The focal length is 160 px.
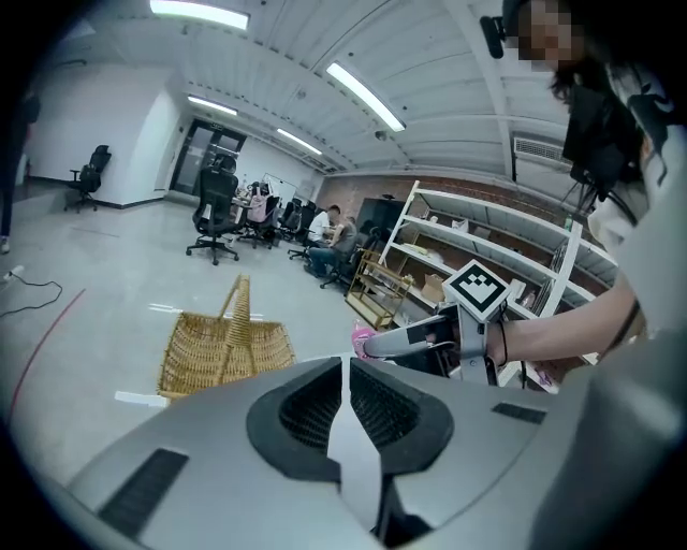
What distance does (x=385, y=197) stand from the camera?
2.629 metres

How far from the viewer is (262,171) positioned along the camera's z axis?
4084 millimetres

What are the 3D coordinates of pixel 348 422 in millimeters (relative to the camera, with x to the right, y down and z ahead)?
(6, 403, 364)

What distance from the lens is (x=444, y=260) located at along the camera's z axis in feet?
7.027

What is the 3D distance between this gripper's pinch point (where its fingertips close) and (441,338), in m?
0.118

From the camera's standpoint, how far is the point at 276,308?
1445 mm

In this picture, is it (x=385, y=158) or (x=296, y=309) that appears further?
(x=385, y=158)

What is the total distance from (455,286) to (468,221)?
8.165ft

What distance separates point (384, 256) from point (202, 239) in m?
2.654

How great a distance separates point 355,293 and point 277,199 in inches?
80.36

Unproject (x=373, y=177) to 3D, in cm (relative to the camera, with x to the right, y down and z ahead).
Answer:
(65.6, -246.2, 355.5)

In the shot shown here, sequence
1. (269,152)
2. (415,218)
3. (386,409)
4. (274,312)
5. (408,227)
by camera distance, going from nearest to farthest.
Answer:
(386,409)
(274,312)
(415,218)
(408,227)
(269,152)

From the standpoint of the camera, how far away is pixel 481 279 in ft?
0.526

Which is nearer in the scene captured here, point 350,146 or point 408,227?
point 408,227

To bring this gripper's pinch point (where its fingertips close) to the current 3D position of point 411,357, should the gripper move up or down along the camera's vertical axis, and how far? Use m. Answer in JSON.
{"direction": "down", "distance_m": 0.041}

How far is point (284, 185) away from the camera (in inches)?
180.33

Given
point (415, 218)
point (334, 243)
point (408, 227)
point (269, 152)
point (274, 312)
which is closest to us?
point (274, 312)

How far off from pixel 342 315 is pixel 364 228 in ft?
5.714

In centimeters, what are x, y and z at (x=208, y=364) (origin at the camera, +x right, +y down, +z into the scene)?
(-20.6, 13.0, 18.3)

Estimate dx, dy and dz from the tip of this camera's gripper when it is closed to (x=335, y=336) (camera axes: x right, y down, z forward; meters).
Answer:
(-0.107, 0.490, 1.348)

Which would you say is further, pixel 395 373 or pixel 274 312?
pixel 274 312

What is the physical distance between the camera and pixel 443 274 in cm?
211.2

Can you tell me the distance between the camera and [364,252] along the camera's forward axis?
2.095 m

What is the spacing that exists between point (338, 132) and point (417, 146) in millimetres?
1703

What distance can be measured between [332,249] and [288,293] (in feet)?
3.098

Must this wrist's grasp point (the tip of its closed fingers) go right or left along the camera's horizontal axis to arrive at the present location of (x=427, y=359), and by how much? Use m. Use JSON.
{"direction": "right", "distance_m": 0.090}

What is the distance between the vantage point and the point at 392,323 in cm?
205.3
